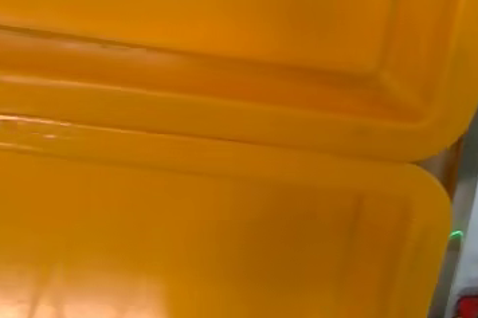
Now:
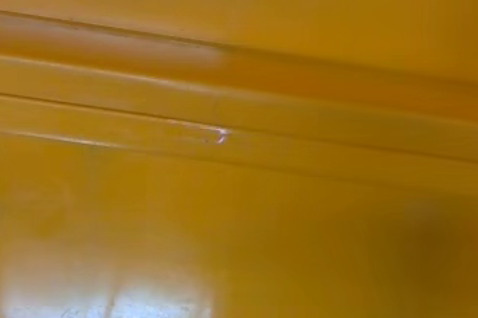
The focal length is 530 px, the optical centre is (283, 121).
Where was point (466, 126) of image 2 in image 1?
[251, 109]
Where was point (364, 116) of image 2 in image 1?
[143, 99]
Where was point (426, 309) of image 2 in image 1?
[275, 301]
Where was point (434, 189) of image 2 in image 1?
[226, 175]
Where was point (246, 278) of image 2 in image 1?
[84, 275]
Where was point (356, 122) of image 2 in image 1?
[135, 106]
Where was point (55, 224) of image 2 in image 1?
out of view
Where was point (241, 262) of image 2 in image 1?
[77, 258]
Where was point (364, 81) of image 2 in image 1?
[178, 66]
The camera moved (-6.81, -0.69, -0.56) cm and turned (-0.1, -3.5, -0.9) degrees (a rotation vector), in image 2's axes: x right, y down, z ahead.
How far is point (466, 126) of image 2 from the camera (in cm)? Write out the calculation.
In image 1: (251, 109)
Lens distortion: small
Without the rotation = (251, 109) rotated by (0.1, 3.5, 0.9) degrees = (284, 108)
Parallax in x = 284 − 466 = -182 px
Pixels from centre = 284 − 283 = 1 px
Depth = (focal length × move right − pixels from centre × move ahead) / parallax = (530 × (-6.81) − 1 × (-0.56)) / (-182) = (-3609.3 − (-0.56)) / (-182) = -3608.74 / (-182) = 19.8 cm
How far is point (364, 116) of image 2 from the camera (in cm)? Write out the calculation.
In image 1: (143, 99)
Lens distortion: small
Without the rotation = (143, 99) rotated by (0.1, 3.5, 0.9) degrees = (177, 96)
Parallax in x = 177 − 364 = -187 px
Pixels from centre = 177 − 283 = -106 px
Depth = (focal length × move right − pixels from centre × move ahead) / parallax = (530 × (-6.81) − (-106) × (-0.56)) / (-187) = (-3609.3 − 59.36) / (-187) = -3668.66 / (-187) = 19.6 cm
